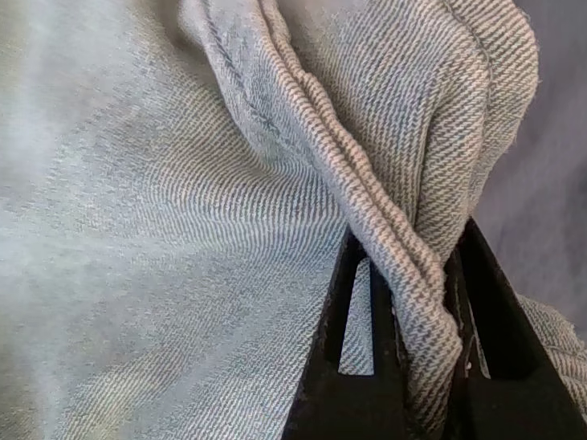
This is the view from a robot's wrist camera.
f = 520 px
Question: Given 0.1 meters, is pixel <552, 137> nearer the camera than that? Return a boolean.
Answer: false

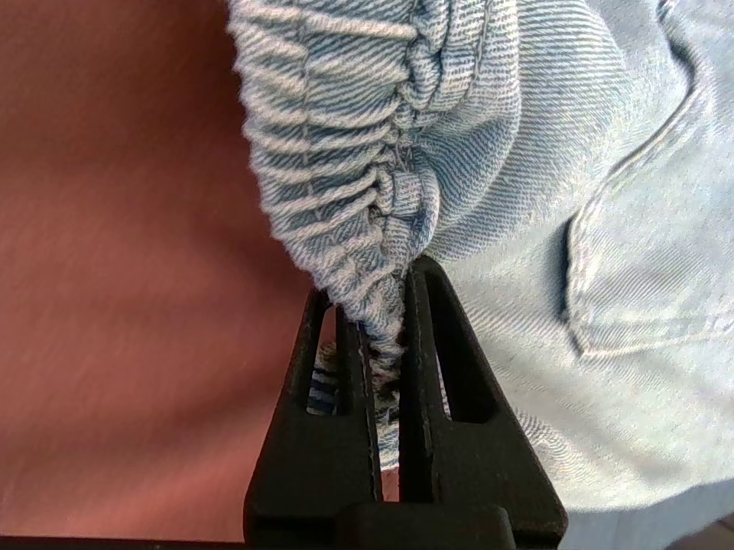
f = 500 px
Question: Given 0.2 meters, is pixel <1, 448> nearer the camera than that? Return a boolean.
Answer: true

